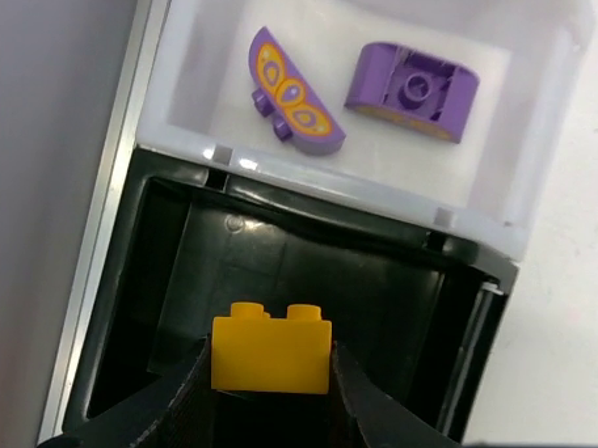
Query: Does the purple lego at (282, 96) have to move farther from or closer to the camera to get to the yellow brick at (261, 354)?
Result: closer
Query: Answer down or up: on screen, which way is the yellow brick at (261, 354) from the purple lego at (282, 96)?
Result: down
